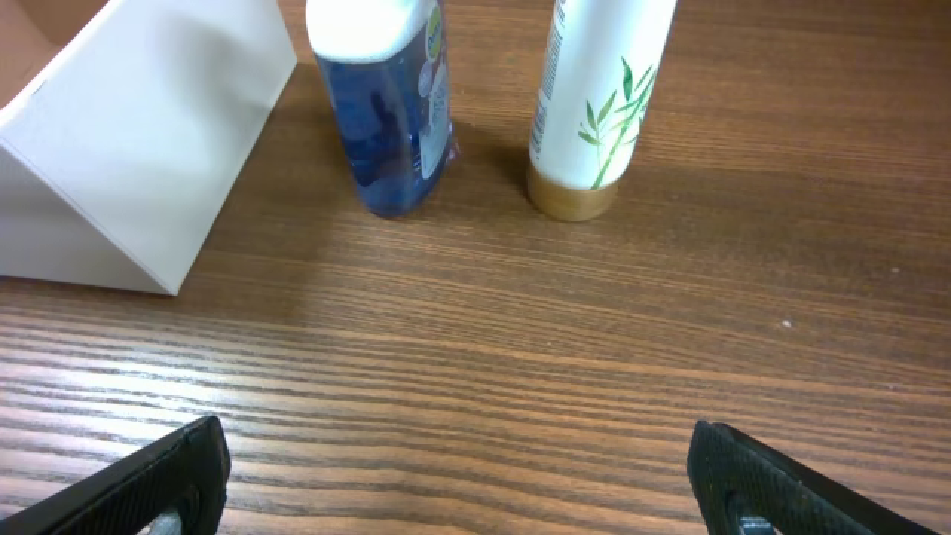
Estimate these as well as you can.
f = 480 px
Which sideways direction, as seen in the image, moves the gripper away from the blue bottle near (378,43)?
Answer:
Right.
To line up with the small Pantene bottle near (609,31), should the gripper slide right or left?
Answer:
Right.
